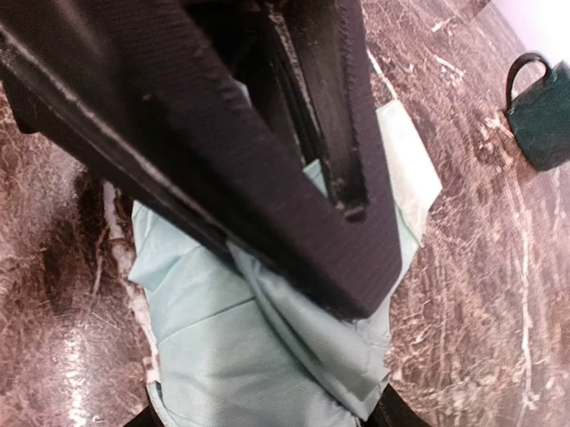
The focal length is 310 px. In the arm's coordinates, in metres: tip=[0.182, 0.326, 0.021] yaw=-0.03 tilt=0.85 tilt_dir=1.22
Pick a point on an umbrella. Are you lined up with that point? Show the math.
Umbrella: at (232, 338)
Spot straight below the gripper: (277, 368)
Error right in the image: about -0.025 m
Error up in the image: about 0.014 m
Image right, in the arm's axes = (cos(yaw), sin(yaw)) = (cos(-0.03), sin(-0.03)) = (1.000, -0.030)
Image up, in the arm's axes = (-sin(yaw), cos(yaw)) = (0.030, 1.000)
Move = error right * image right + error up * image up = -0.025 * (1.000, -0.030) + 0.014 * (0.030, 1.000) = (-0.025, 0.015) m
Goal = tip + move = (0.182, 0.326) + (-0.025, 0.015) = (0.157, 0.341) m
Length of the move = sqrt((-0.025)^2 + 0.015^2) = 0.029 m
Lined up (within 0.02 m)? 0.029 >= 0.02, so no
